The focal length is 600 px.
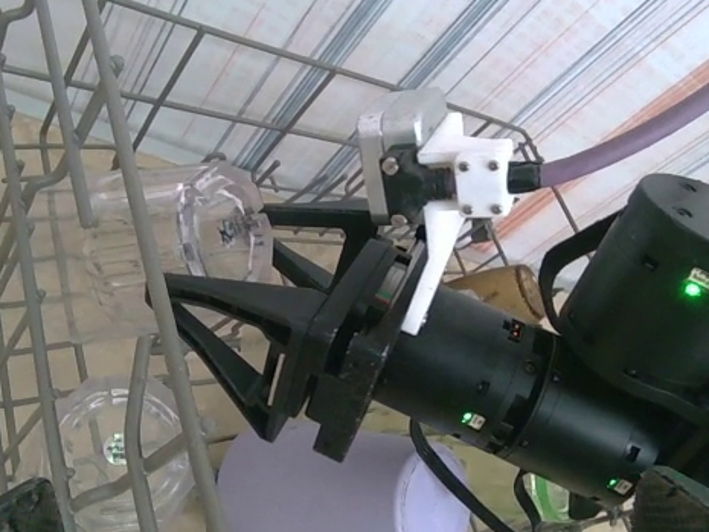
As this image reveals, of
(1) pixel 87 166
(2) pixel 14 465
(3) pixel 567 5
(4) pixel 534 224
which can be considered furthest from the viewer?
(4) pixel 534 224

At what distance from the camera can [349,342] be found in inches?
8.18

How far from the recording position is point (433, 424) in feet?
0.777

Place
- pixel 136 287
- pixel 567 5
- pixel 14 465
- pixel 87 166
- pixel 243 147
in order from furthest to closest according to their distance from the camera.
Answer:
pixel 243 147 > pixel 567 5 > pixel 87 166 > pixel 14 465 > pixel 136 287

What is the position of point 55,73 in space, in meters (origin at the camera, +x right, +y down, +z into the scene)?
(-0.110, -0.070, 0.217)

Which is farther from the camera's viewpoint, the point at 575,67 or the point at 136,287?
the point at 575,67

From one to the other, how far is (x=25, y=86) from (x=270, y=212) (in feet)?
1.019

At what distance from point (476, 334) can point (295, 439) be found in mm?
146

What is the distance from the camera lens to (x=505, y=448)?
0.229 m

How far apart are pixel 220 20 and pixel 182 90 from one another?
2.90 inches

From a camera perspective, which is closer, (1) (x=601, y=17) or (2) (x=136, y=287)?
(2) (x=136, y=287)

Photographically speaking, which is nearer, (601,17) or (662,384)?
(662,384)

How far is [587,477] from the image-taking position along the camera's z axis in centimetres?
22.4

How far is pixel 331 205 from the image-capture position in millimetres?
282

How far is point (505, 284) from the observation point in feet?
1.658

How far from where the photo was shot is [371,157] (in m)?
0.207

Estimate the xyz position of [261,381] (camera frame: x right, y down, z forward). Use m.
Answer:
(-0.037, 0.046, 0.233)

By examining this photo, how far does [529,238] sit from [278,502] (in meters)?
0.600

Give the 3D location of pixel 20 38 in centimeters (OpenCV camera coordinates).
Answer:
(-25.3, -17.2, 44.8)

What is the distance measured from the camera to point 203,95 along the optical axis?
52.2 cm

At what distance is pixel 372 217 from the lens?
21.2cm

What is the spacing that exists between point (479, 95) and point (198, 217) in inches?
16.06

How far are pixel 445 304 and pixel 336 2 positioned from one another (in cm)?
33.3
